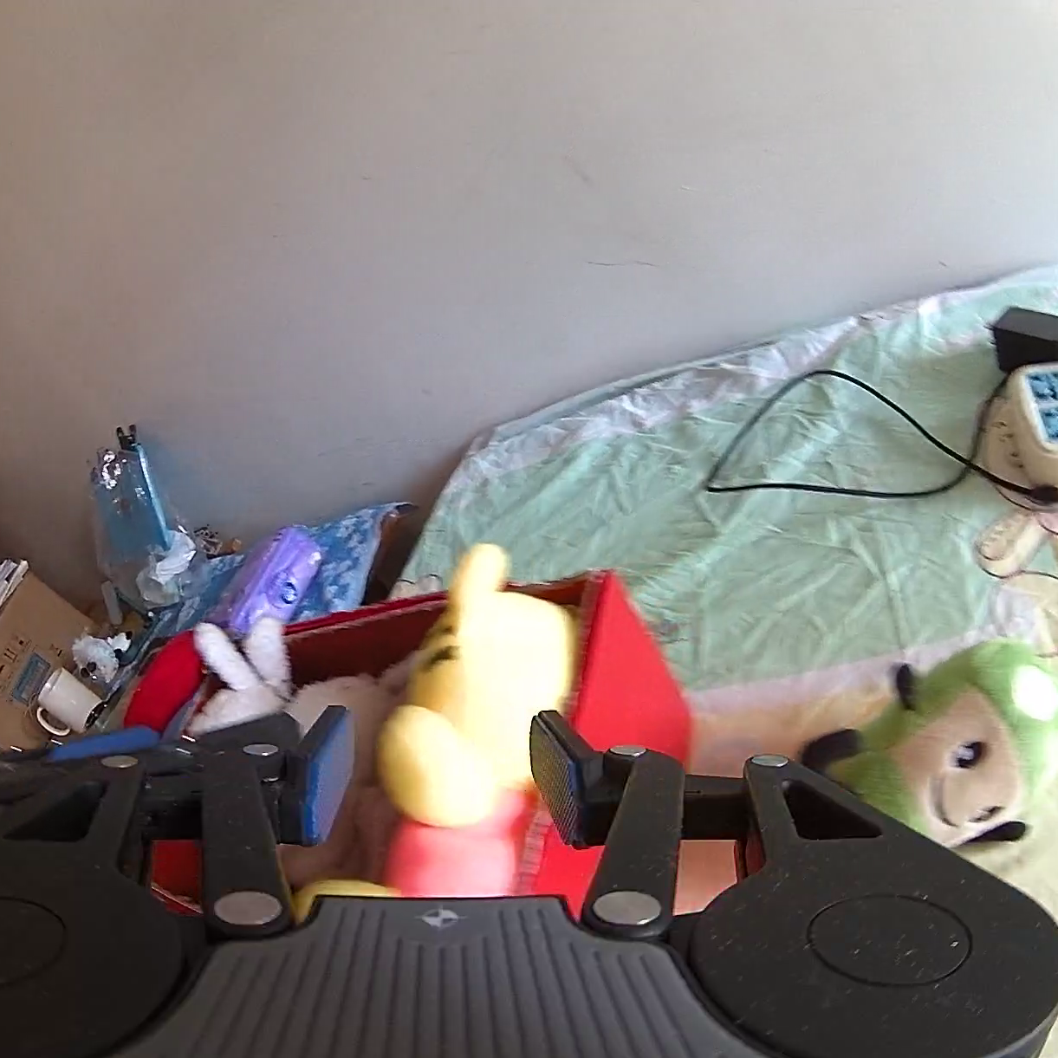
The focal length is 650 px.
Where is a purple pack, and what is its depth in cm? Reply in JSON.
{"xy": [276, 573], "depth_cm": 71.7}
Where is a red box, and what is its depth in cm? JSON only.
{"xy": [627, 697], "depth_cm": 26.1}
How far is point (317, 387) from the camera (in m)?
0.78
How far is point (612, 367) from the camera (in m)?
0.61
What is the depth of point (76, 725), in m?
0.92
